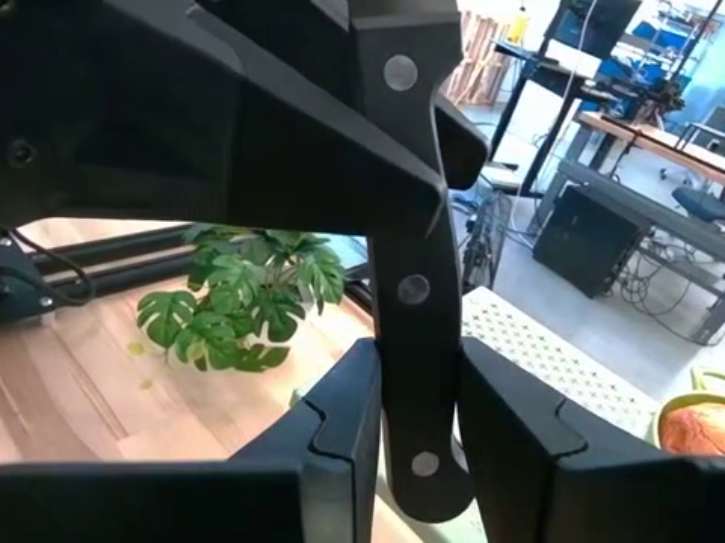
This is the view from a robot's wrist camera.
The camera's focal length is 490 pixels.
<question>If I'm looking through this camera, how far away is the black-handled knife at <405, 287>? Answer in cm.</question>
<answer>It's roughly 10 centimetres from the lens.</answer>
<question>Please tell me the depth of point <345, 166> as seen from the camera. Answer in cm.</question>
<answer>Roughly 8 centimetres from the viewpoint.</answer>
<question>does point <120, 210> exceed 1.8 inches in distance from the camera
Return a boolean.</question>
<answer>true</answer>
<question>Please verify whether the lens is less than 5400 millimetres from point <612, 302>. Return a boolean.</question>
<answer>true</answer>
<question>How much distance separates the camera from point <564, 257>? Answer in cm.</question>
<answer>About 273 centimetres.</answer>
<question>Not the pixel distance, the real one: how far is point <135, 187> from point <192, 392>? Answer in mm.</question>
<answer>That's roughly 396 millimetres.</answer>
